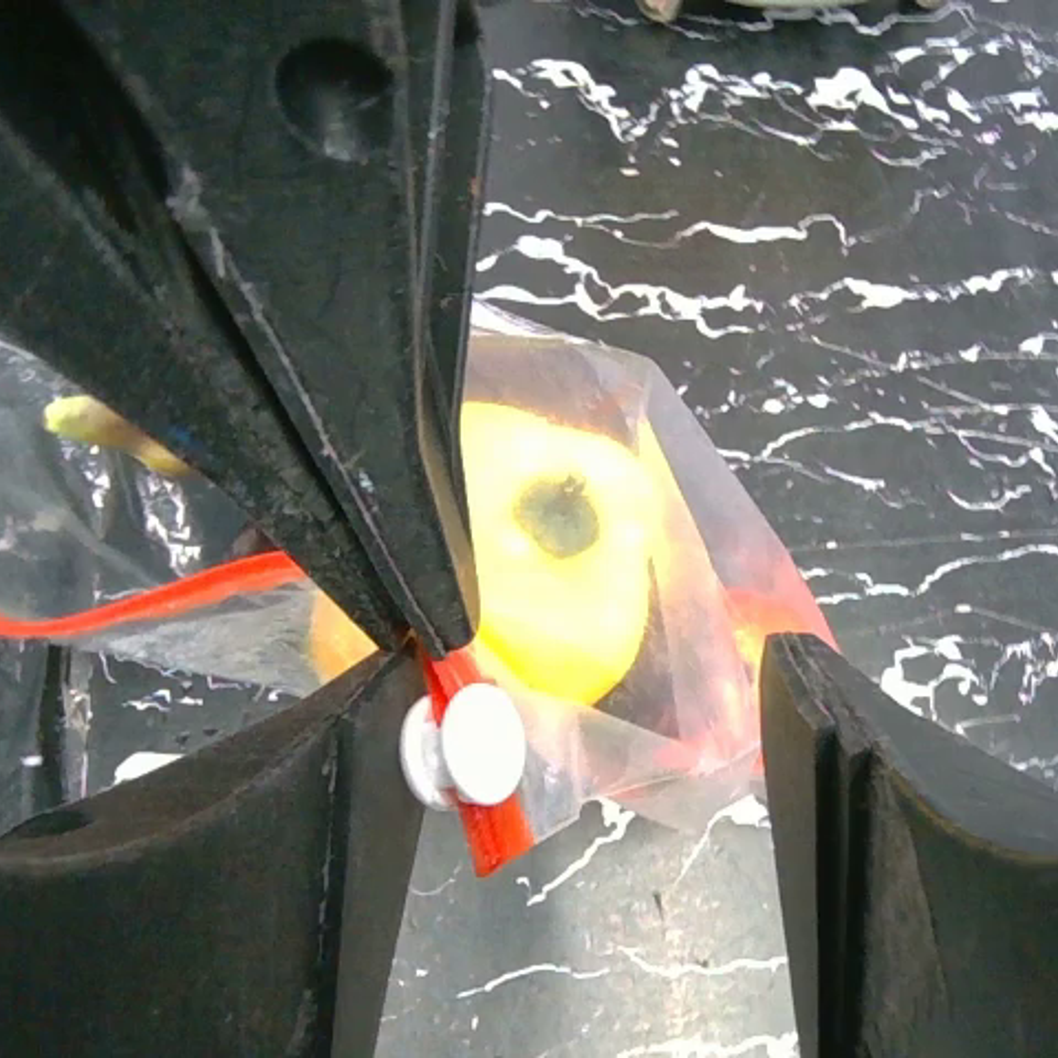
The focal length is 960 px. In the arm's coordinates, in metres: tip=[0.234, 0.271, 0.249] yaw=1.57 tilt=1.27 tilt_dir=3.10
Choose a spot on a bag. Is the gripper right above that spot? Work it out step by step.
Bag: at (51, 534)
Going straight down, the gripper lands at: (538, 814)
Error right in the picture ≈ -0.193 m
Error up in the picture ≈ 0.104 m
Picture right, in the arm's axes = (cos(yaw), sin(yaw)) = (cos(1.57), sin(1.57)) = (0.001, 1.000)
Picture up, in the arm's axes = (-sin(yaw), cos(yaw)) = (-1.000, 0.001)
Move = error right × picture right + error up × picture up = -0.193 × (0.001, 1.000) + 0.104 × (-1.000, 0.001) = (-0.104, -0.193) m
New position = tip + move = (0.234, 0.271) + (-0.104, -0.193) = (0.130, 0.078) m
Length of the move = √((-0.104)² + (-0.193)²) = 0.219 m
Lined up (within 0.02 m)? 0.219 ≥ 0.02, so no
